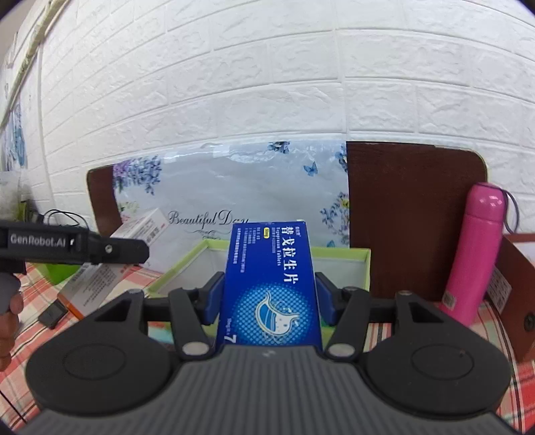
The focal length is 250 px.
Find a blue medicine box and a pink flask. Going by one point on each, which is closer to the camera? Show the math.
Blue medicine box: pixel (268, 301), depth ~ 11.6 cm
Pink flask: pixel (482, 230), depth ~ 22.2 cm
Compare the depths: 11.6 < 22.2
Closer to the camera: blue medicine box
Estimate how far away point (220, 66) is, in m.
0.341
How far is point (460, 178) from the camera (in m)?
0.262
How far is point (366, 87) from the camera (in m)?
0.286
